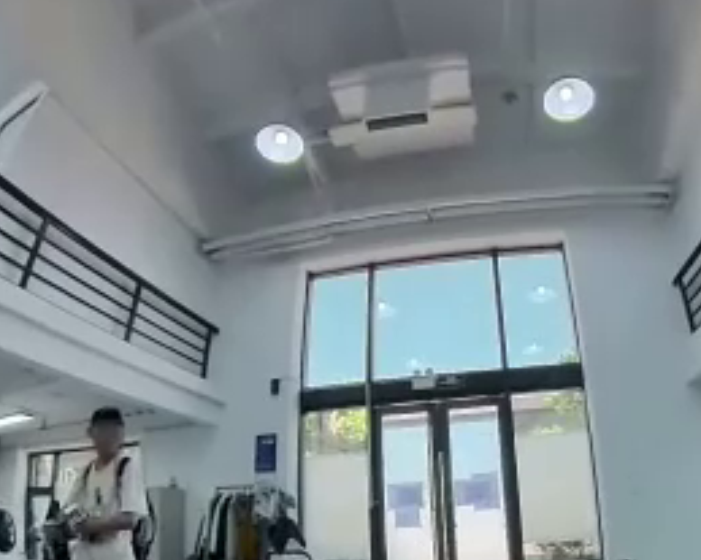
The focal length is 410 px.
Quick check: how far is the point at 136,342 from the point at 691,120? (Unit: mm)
About 5879 millimeters apart.
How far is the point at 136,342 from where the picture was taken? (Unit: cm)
That's 432.2 centimeters.
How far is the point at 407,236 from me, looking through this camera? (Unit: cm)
The camera is 513.8 centimeters from the point at 407,236.
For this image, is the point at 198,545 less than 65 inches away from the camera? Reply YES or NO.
NO.
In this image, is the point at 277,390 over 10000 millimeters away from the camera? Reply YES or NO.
NO.
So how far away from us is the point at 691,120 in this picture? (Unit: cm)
325.7 centimeters from the camera.
